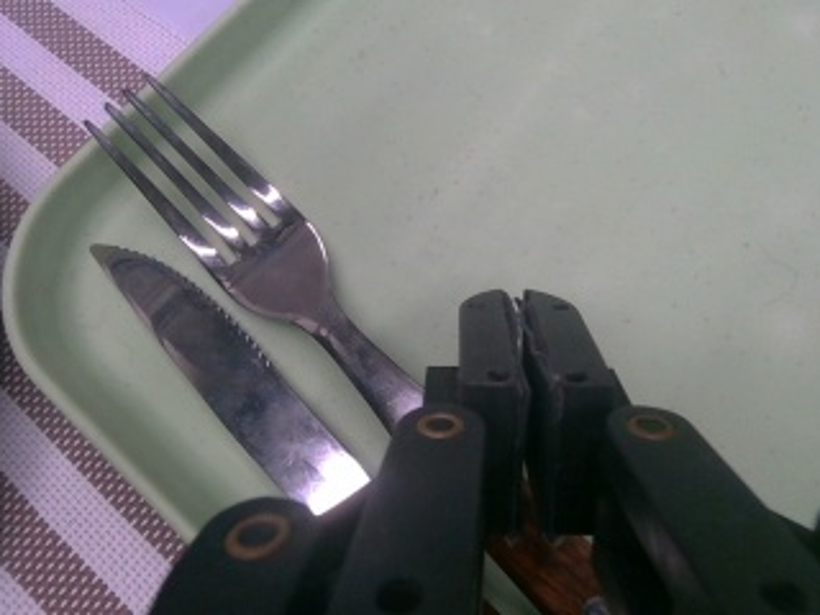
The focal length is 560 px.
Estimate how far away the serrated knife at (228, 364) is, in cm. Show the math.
Real span ≈ 1.5 cm
Opposite edges: (198, 391), (252, 344)
Span in pixels = √((252 - 198)² + (391 - 344)²) = 72 px
Depth = focal length × real span / span in pixels = 560 × 1.5 / 72 = 11.7 cm
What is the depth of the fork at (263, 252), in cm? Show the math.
Real span ≈ 2.5 cm
Opposite edges: (226, 290), (302, 214)
Span in pixels = √((302 - 226)² + (290 - 214)²) = 107 px
Depth = focal length × real span / span in pixels = 560 × 2.5 / 107 = 13.1 cm
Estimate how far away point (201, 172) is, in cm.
13.2
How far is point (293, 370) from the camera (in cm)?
12.1
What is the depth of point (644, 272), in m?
0.122
